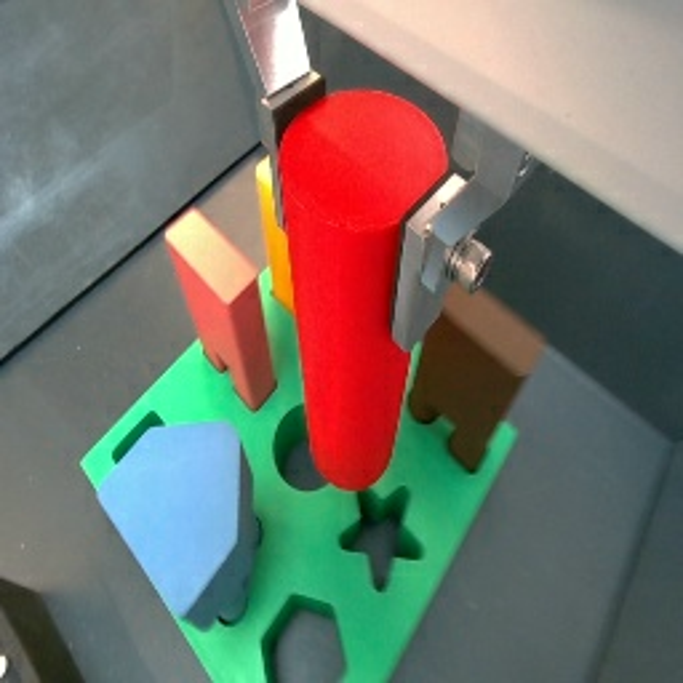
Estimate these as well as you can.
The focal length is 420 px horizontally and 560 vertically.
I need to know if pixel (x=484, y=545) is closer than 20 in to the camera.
yes
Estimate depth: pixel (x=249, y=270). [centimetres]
around 25 cm
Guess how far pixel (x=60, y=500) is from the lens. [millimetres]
around 339 mm
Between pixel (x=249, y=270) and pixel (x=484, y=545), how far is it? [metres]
around 0.24 m
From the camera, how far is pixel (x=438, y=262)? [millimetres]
around 108 mm
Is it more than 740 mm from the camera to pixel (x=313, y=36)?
no
